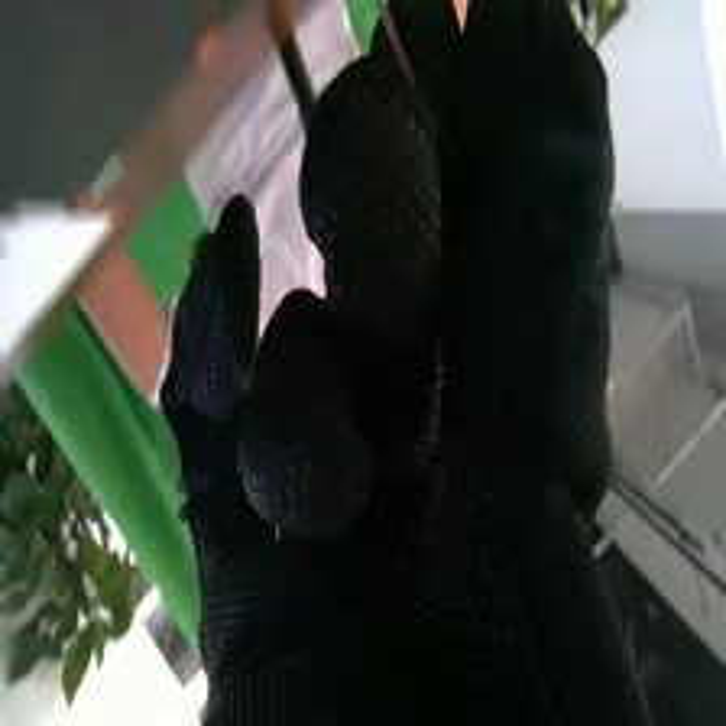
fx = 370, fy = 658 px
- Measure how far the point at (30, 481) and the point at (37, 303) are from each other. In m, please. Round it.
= 2.70
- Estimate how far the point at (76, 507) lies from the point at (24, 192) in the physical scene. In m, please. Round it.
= 2.89
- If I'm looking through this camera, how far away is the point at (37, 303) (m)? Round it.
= 0.32
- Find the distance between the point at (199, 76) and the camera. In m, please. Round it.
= 0.28
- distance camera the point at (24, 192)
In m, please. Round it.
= 0.21
